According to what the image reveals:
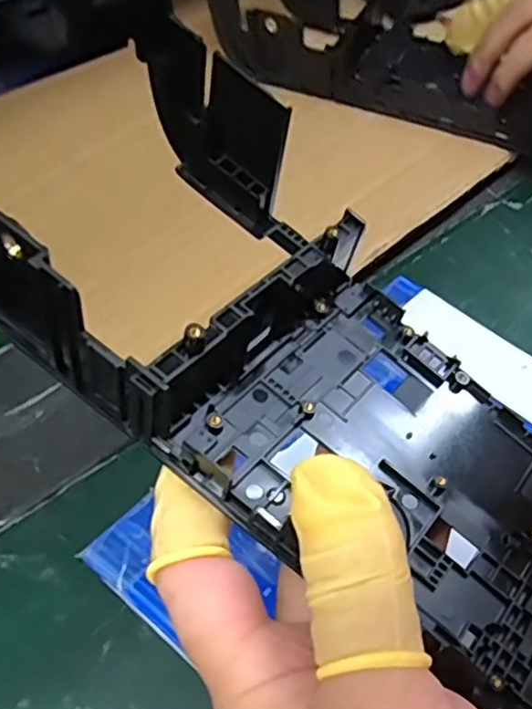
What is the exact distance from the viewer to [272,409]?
0.15 metres

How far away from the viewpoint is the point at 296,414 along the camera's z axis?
15.4 cm

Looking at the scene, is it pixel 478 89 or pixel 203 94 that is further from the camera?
pixel 478 89

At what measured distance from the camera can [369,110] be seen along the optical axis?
1.265 feet

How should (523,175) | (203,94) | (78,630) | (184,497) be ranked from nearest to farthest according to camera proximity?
1. (184,497)
2. (203,94)
3. (78,630)
4. (523,175)

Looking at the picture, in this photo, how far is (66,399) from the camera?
0.928 ft

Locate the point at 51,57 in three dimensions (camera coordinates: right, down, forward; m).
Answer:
(-0.041, -0.057, 0.160)

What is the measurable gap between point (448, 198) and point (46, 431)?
21.9cm

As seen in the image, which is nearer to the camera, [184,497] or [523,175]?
[184,497]

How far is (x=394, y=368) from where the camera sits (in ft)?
0.56

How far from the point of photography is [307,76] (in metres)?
0.39

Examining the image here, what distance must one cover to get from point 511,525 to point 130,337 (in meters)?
0.19

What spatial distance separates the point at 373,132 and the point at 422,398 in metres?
0.24

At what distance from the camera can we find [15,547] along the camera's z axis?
24.3 cm

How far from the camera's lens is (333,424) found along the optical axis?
155 millimetres

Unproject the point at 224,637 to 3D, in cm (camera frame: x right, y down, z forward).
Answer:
(-0.8, 5.7, 12.0)

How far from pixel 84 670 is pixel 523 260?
273 millimetres

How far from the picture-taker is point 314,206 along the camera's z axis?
1.135ft

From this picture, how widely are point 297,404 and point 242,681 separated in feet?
0.22

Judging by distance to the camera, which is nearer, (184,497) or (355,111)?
(184,497)

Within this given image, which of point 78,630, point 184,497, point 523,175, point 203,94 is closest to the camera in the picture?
point 184,497

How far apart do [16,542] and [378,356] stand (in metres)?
0.16

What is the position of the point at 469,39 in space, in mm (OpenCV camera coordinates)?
(118, -166, 389)
